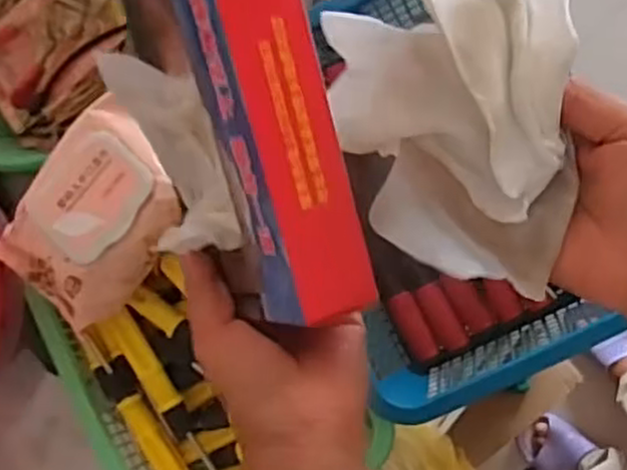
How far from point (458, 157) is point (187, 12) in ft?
0.436

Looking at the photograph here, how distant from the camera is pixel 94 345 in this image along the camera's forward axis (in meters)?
0.582

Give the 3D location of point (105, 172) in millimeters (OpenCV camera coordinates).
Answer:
(-134, -39, 531)

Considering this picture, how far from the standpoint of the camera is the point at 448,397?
48.9cm

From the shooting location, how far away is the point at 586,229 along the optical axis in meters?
0.321

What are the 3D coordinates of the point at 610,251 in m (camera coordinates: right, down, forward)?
(0.132, 0.007, 0.313)

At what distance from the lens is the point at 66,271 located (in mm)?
534

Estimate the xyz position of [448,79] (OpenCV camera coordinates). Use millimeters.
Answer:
(60, -67, 323)

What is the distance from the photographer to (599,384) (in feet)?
3.820

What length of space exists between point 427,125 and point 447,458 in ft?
2.281

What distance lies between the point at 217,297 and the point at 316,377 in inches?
2.67

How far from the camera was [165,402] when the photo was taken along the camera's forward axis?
0.561 metres

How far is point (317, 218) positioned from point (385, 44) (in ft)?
0.282

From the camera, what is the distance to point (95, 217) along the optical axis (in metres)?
0.526

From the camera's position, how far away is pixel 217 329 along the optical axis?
14.68 inches

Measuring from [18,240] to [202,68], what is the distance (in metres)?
0.275

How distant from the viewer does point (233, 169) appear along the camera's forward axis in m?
0.351
